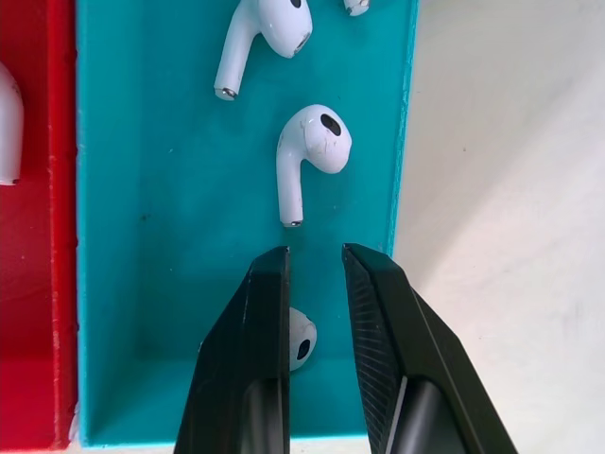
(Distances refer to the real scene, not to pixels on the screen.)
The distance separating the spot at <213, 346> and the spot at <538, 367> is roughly 13.3 cm.
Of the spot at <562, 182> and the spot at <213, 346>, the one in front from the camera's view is the spot at <213, 346>.
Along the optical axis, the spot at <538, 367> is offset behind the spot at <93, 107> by 6.3 cm.
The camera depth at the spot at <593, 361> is 14.2 cm.
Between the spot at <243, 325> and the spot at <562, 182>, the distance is 12.5 cm.
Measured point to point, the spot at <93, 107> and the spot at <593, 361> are 18.6 cm apart.
